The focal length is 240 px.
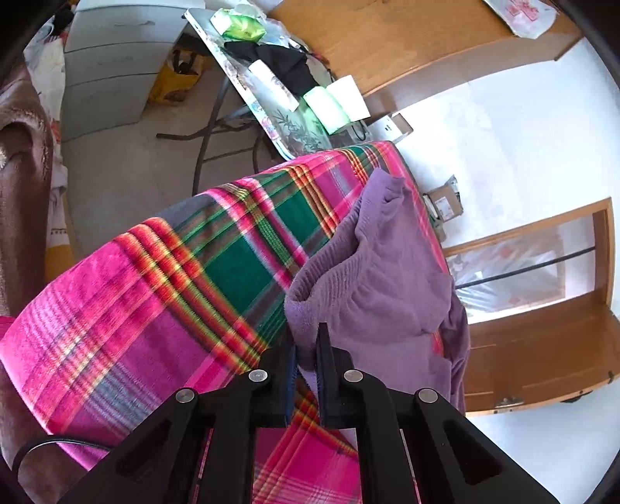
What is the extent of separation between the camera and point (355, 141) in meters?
0.657

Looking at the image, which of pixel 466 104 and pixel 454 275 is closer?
pixel 466 104

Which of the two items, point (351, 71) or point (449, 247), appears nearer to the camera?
point (351, 71)

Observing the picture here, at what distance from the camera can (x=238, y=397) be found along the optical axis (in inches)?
2.59

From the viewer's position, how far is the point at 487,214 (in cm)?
115.7

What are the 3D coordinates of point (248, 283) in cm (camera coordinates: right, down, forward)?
(-3.8, 1.1, 14.7)

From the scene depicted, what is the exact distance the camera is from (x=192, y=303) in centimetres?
11.6

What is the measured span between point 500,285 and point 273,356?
209.7cm

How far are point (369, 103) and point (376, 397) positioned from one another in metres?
1.188

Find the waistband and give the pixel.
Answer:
(348, 279)

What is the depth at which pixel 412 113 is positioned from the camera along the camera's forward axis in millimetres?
1148

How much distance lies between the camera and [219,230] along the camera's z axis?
0.138 m

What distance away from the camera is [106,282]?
0.084 meters

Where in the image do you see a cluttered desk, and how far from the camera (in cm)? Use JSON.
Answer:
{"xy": [286, 135], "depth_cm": 41.5}

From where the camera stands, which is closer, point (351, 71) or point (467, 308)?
point (351, 71)

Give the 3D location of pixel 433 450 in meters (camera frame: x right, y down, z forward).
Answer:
(0.034, 0.050, 0.044)

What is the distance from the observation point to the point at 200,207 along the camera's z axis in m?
0.132

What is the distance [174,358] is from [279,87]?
0.532m

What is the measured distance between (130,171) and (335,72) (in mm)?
926
